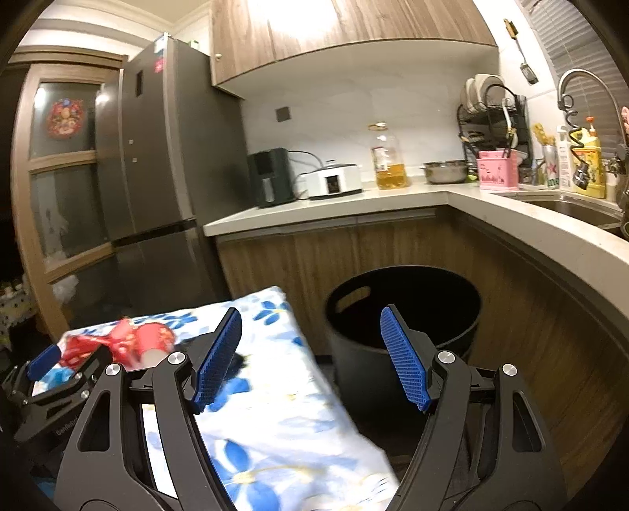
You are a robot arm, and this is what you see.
Operator: Which has the larger distance to the camera, the spot at pixel (226, 145) or the spot at pixel (339, 198)?
Robot: spot at pixel (226, 145)
Operator: In terms of depth, which comes first from the camera: the spot at pixel (176, 144) or the spot at pixel (459, 281)?
Robot: spot at pixel (459, 281)
Operator: Tell me how far into the scene the spot at pixel (356, 298) sits, measured from the camera. Give it in centimetres. Digits only.
Robot: 41.2
Operator: What's the depth to the spot at pixel (237, 101) in centimetres? Digits only.
Robot: 124.4
Operator: dist the spot at pixel (339, 198) to the spot at pixel (148, 417) in centimetres? Digits only.
Robot: 93.8
